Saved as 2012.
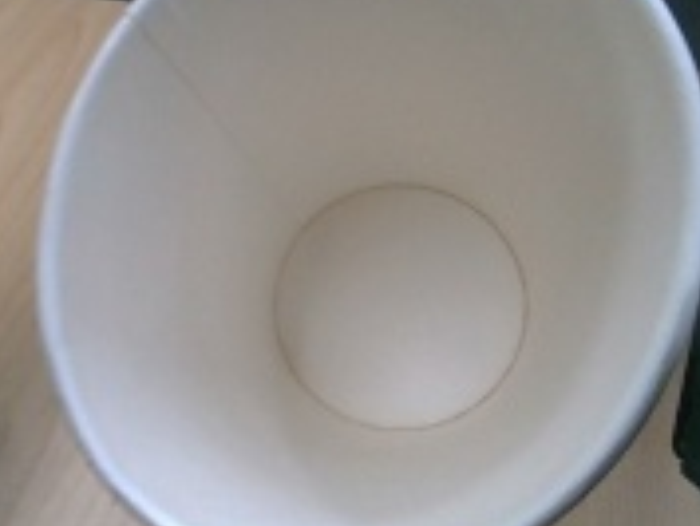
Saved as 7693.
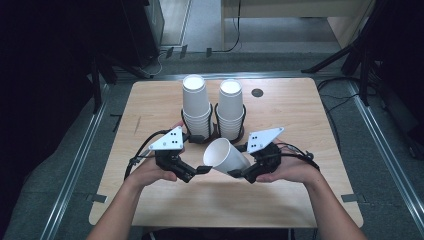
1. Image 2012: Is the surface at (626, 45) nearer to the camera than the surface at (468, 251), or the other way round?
the surface at (626, 45)
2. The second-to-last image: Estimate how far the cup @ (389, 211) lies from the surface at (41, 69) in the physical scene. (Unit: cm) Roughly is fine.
approx. 37 cm
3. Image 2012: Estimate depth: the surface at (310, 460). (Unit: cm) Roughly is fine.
approx. 14 cm
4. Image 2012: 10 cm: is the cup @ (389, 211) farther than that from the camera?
yes
